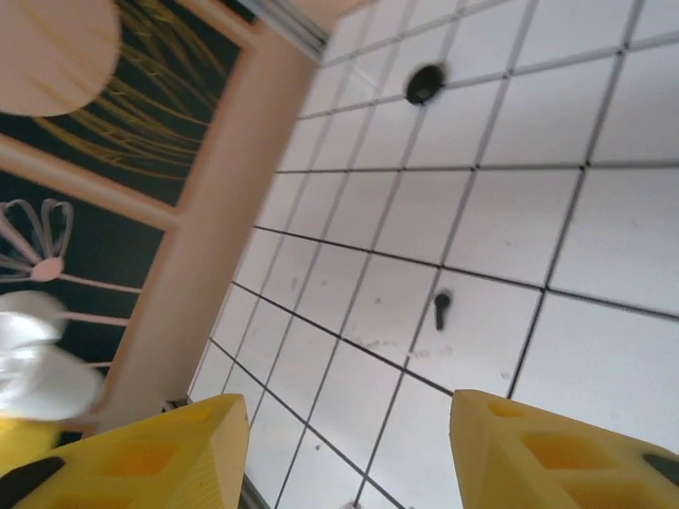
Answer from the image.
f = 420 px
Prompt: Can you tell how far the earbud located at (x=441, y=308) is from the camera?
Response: 0.365 meters.

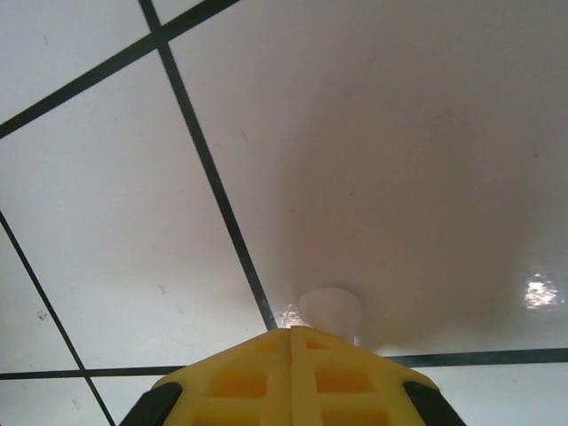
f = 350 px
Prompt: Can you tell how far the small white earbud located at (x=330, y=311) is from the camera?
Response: 0.095 meters.

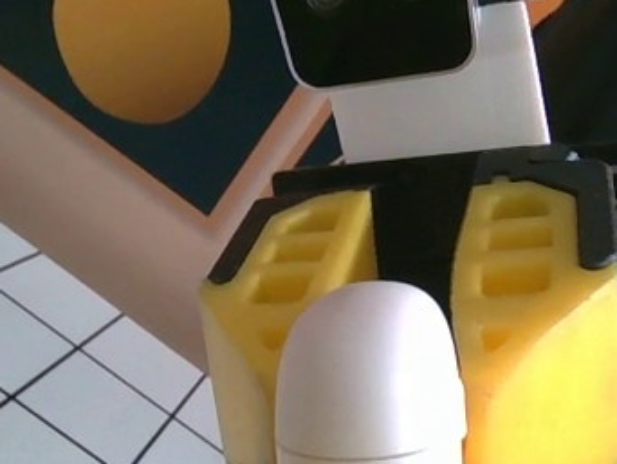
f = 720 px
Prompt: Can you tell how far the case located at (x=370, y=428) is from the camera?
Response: 0.072 meters.

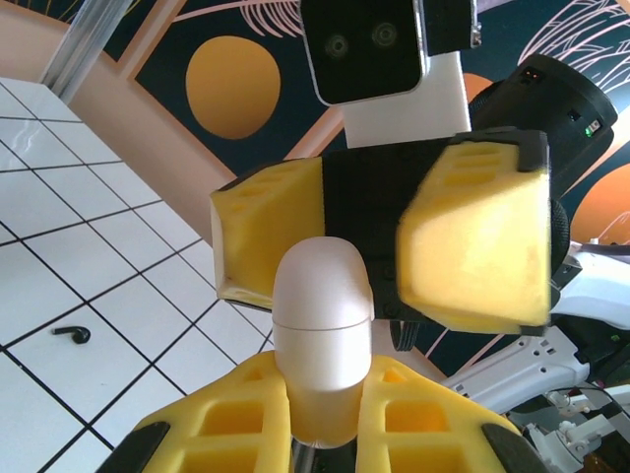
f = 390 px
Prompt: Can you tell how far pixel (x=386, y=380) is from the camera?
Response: 0.082 meters.

